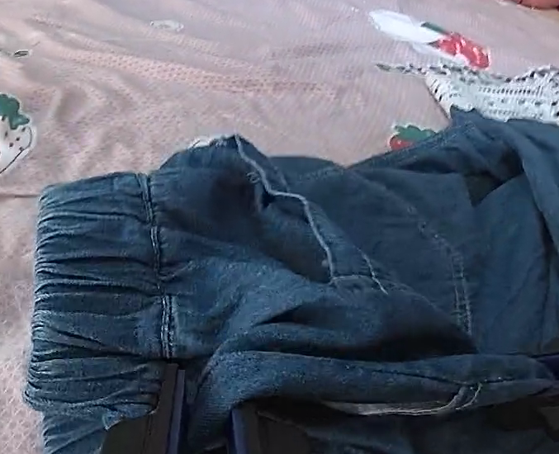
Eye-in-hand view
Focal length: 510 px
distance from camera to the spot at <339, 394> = 12.1 cm.
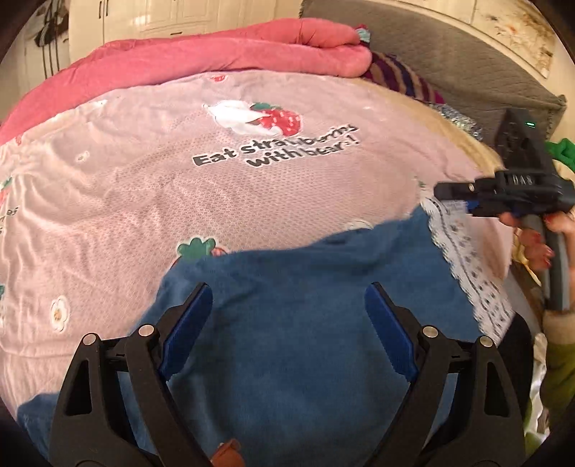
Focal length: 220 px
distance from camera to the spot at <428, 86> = 75.6 cm.
